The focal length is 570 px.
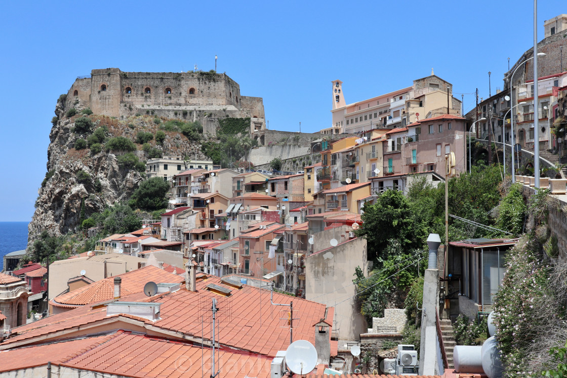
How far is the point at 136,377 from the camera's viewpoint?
34.2 ft

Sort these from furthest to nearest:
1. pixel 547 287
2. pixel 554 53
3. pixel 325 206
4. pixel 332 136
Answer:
1. pixel 332 136
2. pixel 554 53
3. pixel 325 206
4. pixel 547 287

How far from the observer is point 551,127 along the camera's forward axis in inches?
1324

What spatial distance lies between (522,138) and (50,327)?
34.5 m

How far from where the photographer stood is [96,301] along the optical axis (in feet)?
64.4

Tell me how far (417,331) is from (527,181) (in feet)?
21.1

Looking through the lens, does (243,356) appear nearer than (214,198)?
Yes

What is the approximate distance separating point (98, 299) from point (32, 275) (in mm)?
29416

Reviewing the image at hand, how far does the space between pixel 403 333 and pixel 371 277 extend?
182 inches

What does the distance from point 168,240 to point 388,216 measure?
1366 inches

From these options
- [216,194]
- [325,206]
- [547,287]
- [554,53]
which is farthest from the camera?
[216,194]

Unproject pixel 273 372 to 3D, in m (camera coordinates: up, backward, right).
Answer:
(-3.18, -9.89, -0.18)

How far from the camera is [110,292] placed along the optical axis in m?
20.5

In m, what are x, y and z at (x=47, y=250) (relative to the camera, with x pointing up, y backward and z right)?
(-7.89, -73.31, -30.34)

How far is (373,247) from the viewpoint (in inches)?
1078

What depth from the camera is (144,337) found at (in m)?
12.9

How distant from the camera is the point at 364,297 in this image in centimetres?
2564

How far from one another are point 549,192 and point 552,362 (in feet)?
20.7

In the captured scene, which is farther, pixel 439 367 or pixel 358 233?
pixel 358 233

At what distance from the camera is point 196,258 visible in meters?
46.9

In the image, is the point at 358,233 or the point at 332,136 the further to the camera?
the point at 332,136

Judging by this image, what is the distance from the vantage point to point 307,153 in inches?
2980

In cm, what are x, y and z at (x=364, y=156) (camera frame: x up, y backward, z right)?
(249, -4303, 614)
